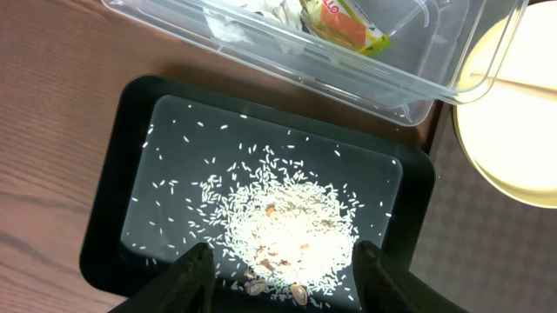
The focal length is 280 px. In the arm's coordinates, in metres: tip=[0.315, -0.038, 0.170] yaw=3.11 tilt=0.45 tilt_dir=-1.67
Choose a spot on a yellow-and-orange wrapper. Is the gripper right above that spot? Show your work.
Yellow-and-orange wrapper: at (335, 18)
Where the gripper would land: (273, 190)
Gap right in the picture ≈ 0.054 m
Gap up in the picture ≈ 0.158 m
Picture right, in the arm's axes = (cos(yaw), sin(yaw)) = (cos(3.11), sin(3.11)) = (-1.000, 0.032)
Picture up, in the arm's axes = (-sin(yaw), cos(yaw)) = (-0.032, -1.000)
Move = gap right · picture right + gap up · picture up = 0.054 · (-1.000, 0.032) + 0.158 · (-0.032, -1.000) = (-0.059, -0.156) m
Goal = tip + move = (0.315, -0.038) + (-0.059, -0.156) = (0.256, -0.194) m
Length of the move = √((-0.059)² + (-0.156)²) = 0.167 m
Lined up (within 0.02 m)? 0.167 ≥ 0.02, so no
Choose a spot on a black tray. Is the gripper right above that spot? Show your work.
Black tray: at (118, 266)
Where the gripper would land: (273, 190)
Gap right in the picture ≈ -0.147 m
Gap up in the picture ≈ -0.073 m
Picture right, in the arm's axes = (cos(yaw), sin(yaw)) = (cos(3.11), sin(3.11)) = (-1.000, 0.032)
Picture up, in the arm's axes = (-sin(yaw), cos(yaw)) = (-0.032, -1.000)
Move = gap right · picture right + gap up · picture up = -0.147 · (-1.000, 0.032) + (-0.073) · (-0.032, -1.000) = (0.149, 0.068) m
Goal = tip + move = (0.315, -0.038) + (0.149, 0.068) = (0.464, 0.030) m
Length of the move = √(0.149² + 0.068²) = 0.164 m
Lined up (within 0.02 m)? 0.164 ≥ 0.02, so no
